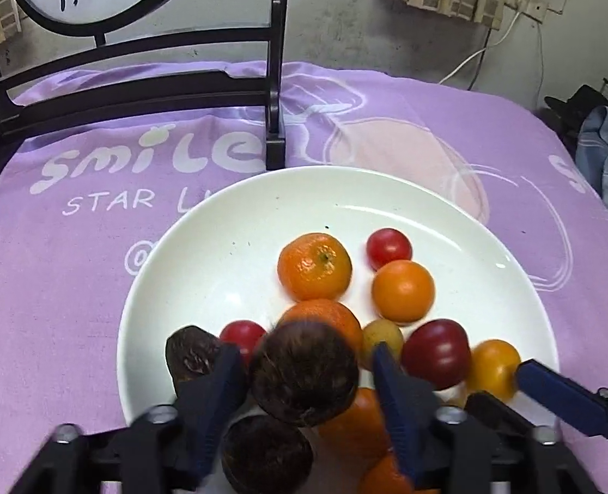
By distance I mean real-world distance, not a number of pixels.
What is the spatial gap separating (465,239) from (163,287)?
20.7 centimetres

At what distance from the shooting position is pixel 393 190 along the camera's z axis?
244 mm

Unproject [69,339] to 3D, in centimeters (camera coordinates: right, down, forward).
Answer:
(-15.0, 5.6, 17.0)

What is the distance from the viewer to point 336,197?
0.805 feet

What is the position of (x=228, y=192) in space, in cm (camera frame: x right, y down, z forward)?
(-5.0, -3.7, 21.8)

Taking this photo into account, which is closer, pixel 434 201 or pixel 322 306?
pixel 322 306

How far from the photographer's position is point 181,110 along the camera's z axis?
13.06 inches

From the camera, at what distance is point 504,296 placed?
203 mm

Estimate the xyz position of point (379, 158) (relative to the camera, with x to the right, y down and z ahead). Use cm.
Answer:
(7.0, -8.3, 29.9)

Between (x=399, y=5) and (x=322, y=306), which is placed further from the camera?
(x=399, y=5)

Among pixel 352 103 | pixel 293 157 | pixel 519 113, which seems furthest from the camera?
pixel 519 113

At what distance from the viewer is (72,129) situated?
0.310m

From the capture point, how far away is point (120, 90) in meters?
0.280

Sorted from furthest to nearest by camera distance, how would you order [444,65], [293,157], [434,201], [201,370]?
[444,65] → [293,157] → [434,201] → [201,370]

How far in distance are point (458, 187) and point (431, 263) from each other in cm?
9.7

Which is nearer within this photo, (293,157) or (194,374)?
(194,374)

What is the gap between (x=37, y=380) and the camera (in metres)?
0.148

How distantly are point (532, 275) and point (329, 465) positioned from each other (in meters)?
0.216

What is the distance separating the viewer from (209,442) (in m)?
0.071

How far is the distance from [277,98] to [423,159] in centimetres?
14.8

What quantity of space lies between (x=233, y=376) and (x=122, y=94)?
0.317 m

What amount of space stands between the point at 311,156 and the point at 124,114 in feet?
0.661

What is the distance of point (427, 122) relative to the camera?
13.73 inches
